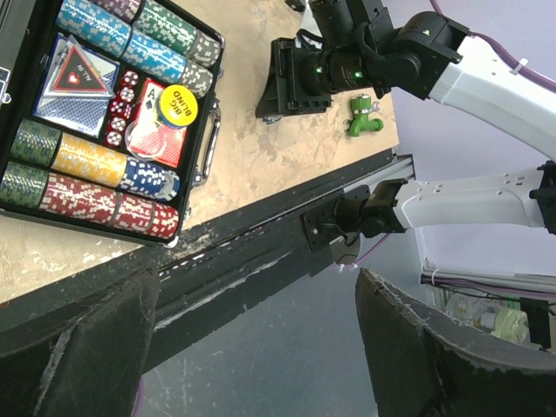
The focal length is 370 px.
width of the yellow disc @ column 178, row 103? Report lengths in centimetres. 4.9 centimeters
